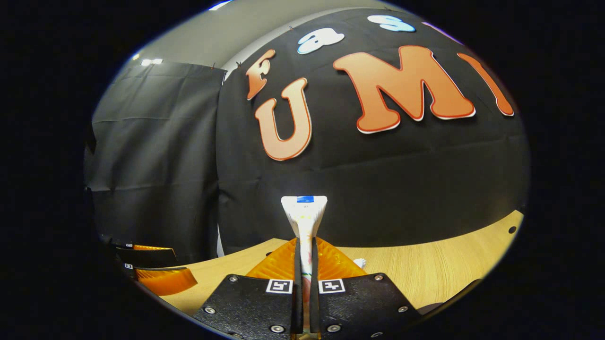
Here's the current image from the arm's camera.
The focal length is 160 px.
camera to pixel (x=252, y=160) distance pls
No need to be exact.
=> 26 in, roughly.
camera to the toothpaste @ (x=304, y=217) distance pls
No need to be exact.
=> 6 in, roughly.
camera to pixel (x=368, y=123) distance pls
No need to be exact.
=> 13 in, roughly.
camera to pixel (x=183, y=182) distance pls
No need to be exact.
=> 24 in, roughly.
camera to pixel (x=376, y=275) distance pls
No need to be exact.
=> 3 in, roughly.
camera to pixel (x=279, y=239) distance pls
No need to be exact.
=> 26 in, roughly.
